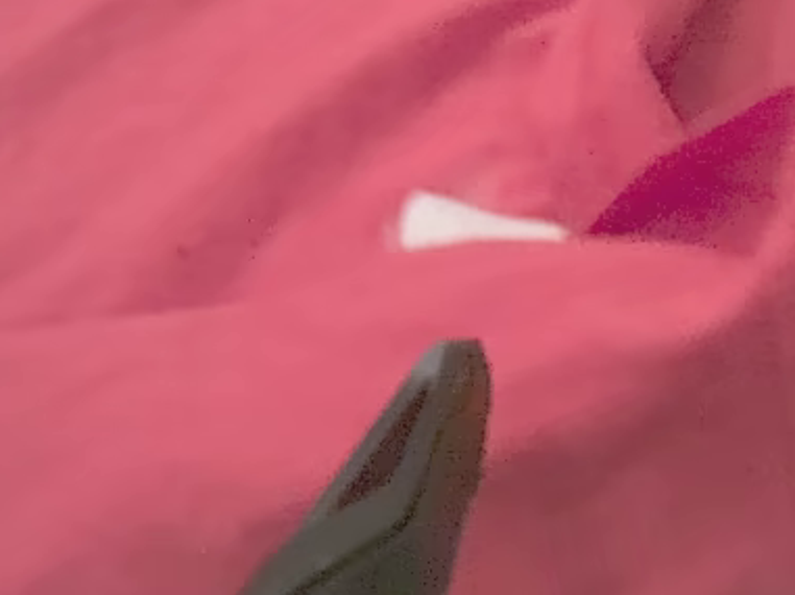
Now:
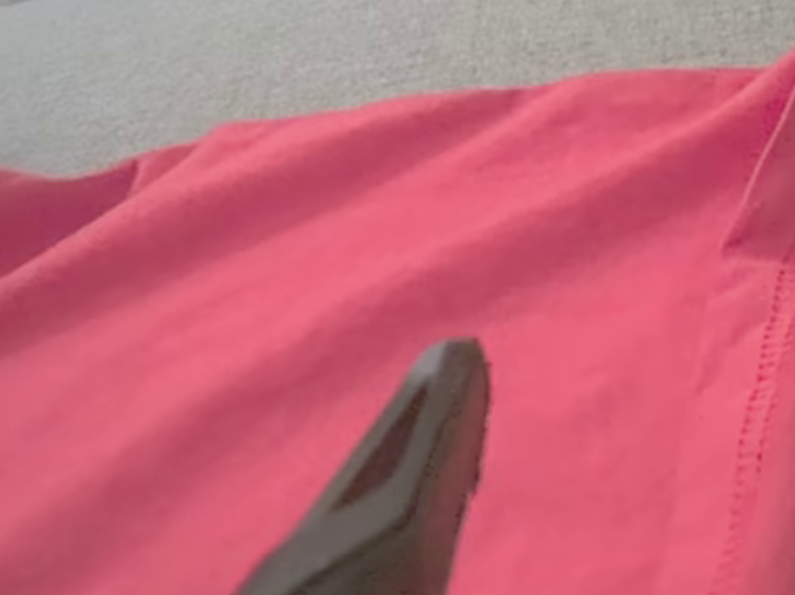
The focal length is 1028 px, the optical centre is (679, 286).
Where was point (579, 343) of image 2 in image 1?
[525, 60]
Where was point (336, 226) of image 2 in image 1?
out of view
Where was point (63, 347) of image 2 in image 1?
[30, 98]
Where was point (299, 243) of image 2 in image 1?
out of view
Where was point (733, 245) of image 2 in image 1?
moved
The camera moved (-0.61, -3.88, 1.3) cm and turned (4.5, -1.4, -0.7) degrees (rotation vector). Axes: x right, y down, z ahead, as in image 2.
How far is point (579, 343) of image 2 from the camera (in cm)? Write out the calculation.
Same point in image 1: (525, 60)
Lens distortion: small
Without the rotation = (525, 60) rotated by (-4.5, 1.4, 0.7) degrees = (555, 142)
Shift in y = 142 − 343 = -201 px
Pixels from centre = 142 − 286 = -144 px
Depth = (focal length × move down − pixels from centre × move ahead) ÷ shift = (1028 × (-3.88) − (-144) × 1.3) ÷ (-201) = (-3988.64 − (-187.2)) ÷ (-201) = -3801.44 ÷ (-201) = 18.9 cm
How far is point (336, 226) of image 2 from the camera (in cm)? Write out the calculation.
Same point in image 1: out of view, so can't triangulate
Depth ≈ 22.6 cm
